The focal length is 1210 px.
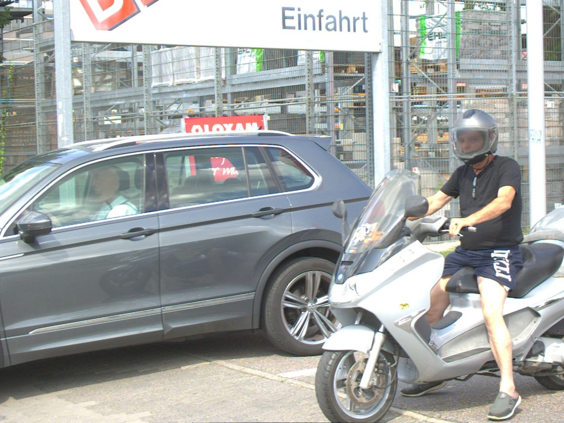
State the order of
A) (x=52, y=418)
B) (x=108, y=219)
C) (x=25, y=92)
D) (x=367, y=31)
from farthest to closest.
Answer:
1. (x=25, y=92)
2. (x=367, y=31)
3. (x=108, y=219)
4. (x=52, y=418)

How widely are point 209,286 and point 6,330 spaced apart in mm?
1376

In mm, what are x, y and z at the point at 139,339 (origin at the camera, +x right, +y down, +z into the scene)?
(-951, 846, 8028)

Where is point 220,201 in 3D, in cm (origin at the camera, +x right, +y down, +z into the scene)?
(-47, -8, 930)

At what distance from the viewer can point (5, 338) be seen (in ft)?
25.7

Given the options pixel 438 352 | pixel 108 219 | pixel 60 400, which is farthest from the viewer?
pixel 108 219

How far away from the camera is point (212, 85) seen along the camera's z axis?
1975cm

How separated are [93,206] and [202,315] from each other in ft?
5.26

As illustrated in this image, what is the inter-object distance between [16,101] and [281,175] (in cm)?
1896

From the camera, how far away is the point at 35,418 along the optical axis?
24.1ft

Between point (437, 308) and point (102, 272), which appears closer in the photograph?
point (437, 308)

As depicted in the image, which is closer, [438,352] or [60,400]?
[438,352]

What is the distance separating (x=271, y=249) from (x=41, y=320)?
1645 millimetres

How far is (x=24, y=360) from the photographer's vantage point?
772 centimetres

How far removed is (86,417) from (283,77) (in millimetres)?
11297

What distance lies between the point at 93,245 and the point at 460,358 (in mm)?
2630

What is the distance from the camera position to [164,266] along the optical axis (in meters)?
8.03

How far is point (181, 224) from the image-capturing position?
8.10 meters

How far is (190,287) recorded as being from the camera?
8.11 metres

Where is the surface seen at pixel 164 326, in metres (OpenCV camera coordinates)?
(-0.78, 0.76, 8.03)

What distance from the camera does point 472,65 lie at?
16.9 meters

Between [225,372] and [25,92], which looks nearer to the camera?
[225,372]

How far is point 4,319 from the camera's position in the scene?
7.74 metres
